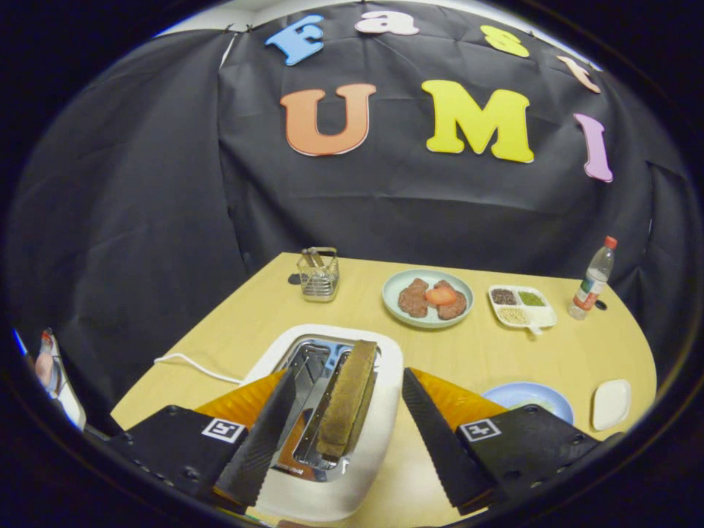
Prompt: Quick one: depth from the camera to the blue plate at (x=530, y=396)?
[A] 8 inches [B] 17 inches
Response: [A]

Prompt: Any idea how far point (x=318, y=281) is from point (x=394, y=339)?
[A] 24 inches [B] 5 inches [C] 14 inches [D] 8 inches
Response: [D]

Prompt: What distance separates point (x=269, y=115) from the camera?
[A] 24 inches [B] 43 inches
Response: [A]

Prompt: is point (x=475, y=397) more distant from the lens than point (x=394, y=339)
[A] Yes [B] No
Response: [B]

